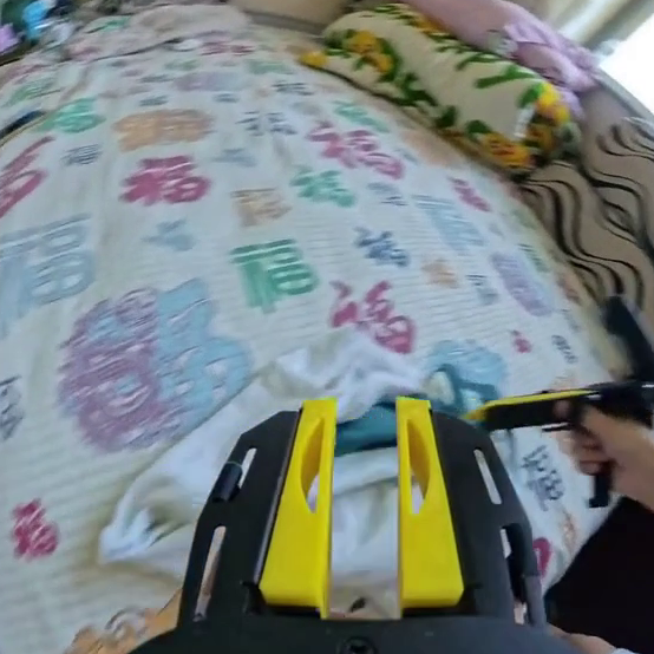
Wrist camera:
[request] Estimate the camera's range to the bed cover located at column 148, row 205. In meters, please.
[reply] Around 0.375 m
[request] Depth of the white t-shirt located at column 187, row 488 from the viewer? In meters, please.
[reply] Around 0.227 m
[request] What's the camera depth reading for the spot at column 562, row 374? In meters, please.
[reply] Around 0.483 m
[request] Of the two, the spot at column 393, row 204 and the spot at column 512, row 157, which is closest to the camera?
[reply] The spot at column 393, row 204
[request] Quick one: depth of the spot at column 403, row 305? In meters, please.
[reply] Around 0.406 m
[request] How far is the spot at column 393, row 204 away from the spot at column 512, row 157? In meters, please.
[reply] Around 0.630 m
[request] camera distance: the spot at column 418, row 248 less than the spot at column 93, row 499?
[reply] No
